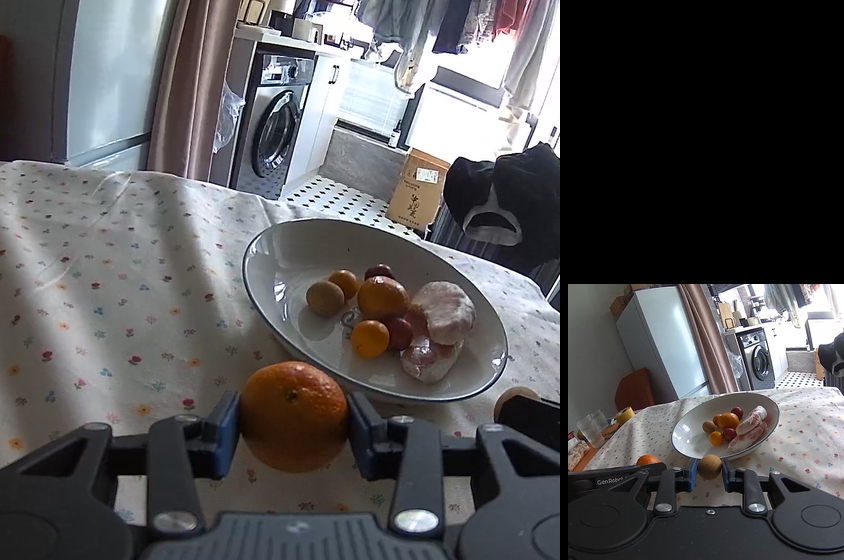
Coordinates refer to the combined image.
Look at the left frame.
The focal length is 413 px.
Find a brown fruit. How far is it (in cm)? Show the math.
Pixel: (325, 297)
Endpoints: (321, 280), (329, 318)
Apparent size = sqrt((329 - 321)^2 + (318 - 280)^2) = 39 px
True size ≈ 2.7 cm
Distance = focal length * true size / apparent size = 413 * 2.7 / 39 = 28.6 cm
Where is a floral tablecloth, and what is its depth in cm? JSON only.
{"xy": [52, 294], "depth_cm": 24.6}
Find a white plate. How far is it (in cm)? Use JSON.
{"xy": [268, 254], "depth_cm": 30.3}
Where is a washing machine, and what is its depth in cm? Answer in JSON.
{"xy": [277, 121], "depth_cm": 171.5}
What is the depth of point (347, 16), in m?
2.137
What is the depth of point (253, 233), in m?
0.388
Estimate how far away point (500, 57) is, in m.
1.758
